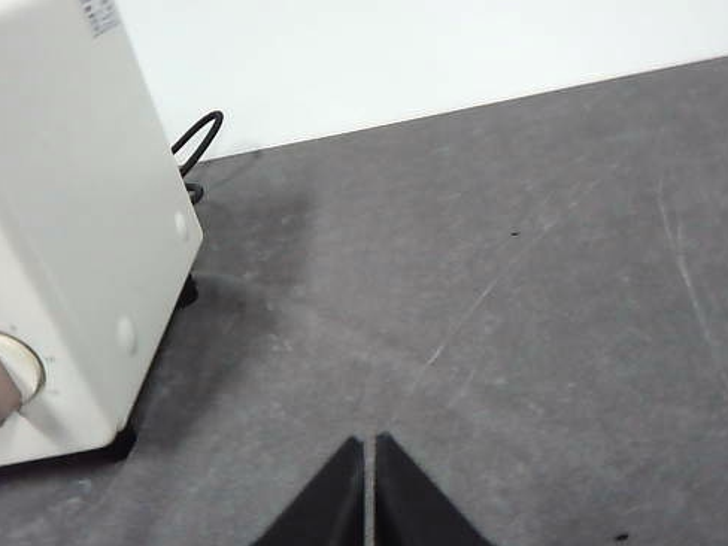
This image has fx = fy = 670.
Input: How far away does point (249, 61) sit from the point where this was shot?
[1] 0.678 m
[2] 1.177 m
[3] 0.225 m
[4] 0.391 m
Output: [1]
Input: Between point (646, 3) and point (214, 266), what's closest to the camera?
[1] point (646, 3)
[2] point (214, 266)
Output: [2]
Input: For this image, determine the depth of point (370, 75).
[1] 0.686 m
[2] 0.402 m
Output: [1]
Input: Could you check if point (32, 506) is closer to the camera than 0.43 m?
[1] No
[2] Yes
Output: [2]
Input: Give an estimate of the distance between point (646, 3) and point (246, 85).
[1] 0.629 m
[2] 0.247 m
[3] 0.155 m
[4] 0.394 m
Output: [4]
